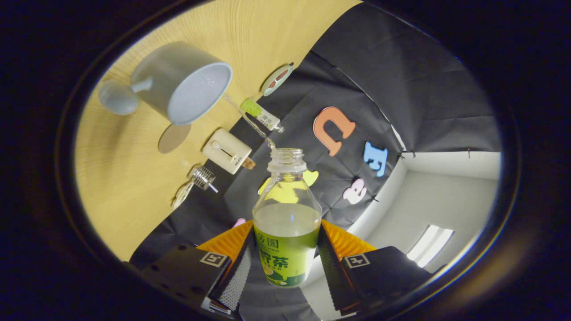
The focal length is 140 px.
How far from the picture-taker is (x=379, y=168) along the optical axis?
1.097 m

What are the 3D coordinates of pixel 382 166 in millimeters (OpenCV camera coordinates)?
(832, 37, 1099)

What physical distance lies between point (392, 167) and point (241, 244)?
1492mm

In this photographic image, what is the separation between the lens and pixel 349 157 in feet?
3.229

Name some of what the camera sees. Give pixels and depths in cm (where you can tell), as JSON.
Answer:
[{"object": "round flat dish", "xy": [278, 79]}, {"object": "metal wire whisk", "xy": [198, 180]}, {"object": "round brown coaster", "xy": [174, 137]}, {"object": "small white box-shaped gadget", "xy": [228, 150], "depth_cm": 48.8}, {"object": "wooden table", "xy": [120, 178]}, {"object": "clear bottle", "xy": [286, 209]}]

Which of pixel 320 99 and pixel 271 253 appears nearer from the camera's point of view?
pixel 271 253

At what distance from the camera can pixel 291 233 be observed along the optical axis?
0.097 metres

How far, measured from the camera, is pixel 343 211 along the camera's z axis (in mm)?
1113

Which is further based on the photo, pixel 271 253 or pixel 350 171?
pixel 350 171

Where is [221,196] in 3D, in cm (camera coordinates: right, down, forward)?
(-42.3, 23.9, 80.2)

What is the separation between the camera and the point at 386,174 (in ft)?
3.759

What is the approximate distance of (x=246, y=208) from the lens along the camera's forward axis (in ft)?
2.845

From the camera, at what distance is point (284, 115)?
78.2 centimetres

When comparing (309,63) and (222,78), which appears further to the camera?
(309,63)

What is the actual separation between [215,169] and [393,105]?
1.270m

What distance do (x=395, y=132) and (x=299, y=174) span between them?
1.365 metres

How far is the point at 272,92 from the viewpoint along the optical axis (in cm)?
71.7

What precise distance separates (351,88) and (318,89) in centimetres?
27.4
